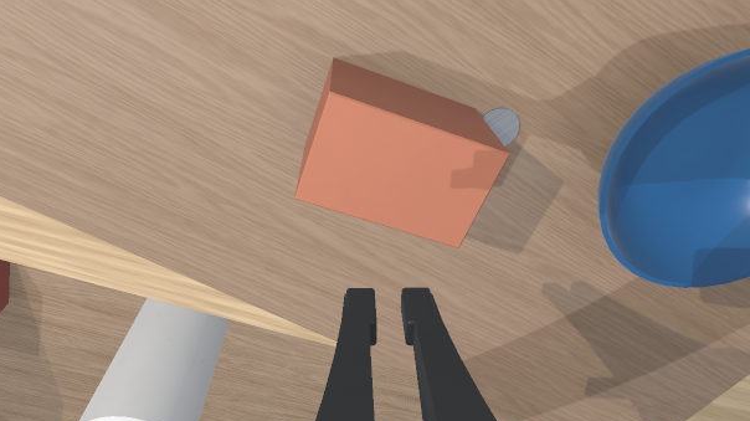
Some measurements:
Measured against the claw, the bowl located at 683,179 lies right.
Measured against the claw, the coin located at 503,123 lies right.
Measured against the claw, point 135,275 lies left.
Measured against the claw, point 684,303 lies right.
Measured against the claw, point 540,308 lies right.
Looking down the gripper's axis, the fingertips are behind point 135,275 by 15.1 centimetres.
